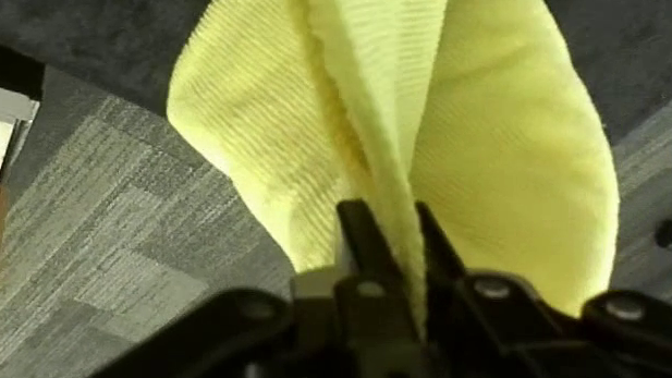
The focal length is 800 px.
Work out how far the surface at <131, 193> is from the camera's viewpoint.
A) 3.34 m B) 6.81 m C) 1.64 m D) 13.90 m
C
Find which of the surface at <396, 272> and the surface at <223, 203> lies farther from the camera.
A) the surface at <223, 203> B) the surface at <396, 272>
A
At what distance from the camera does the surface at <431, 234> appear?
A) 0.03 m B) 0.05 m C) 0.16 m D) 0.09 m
C
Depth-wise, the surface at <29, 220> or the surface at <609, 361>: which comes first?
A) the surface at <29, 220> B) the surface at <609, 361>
B
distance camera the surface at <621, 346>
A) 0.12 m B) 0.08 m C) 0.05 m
A
